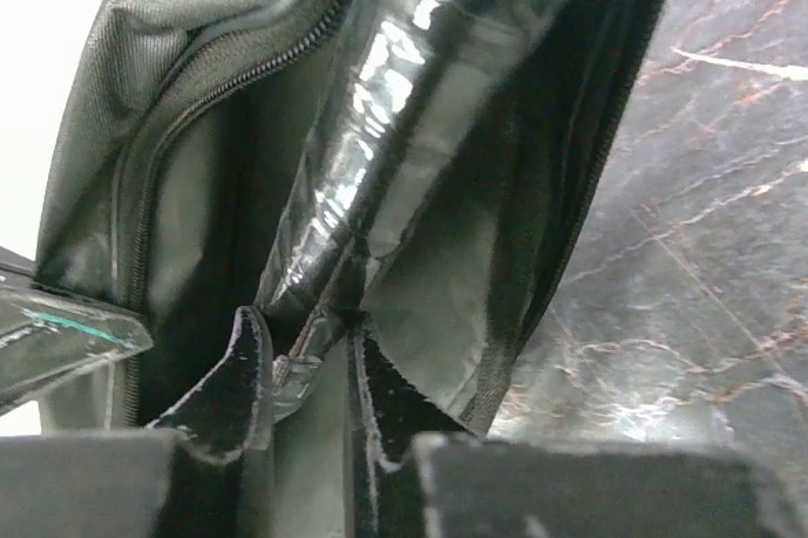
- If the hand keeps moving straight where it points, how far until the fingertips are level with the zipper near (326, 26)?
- 2.1 centimetres
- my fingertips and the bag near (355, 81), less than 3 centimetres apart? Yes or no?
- no
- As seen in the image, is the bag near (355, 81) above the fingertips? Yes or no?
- yes
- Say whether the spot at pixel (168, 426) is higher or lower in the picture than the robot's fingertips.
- lower
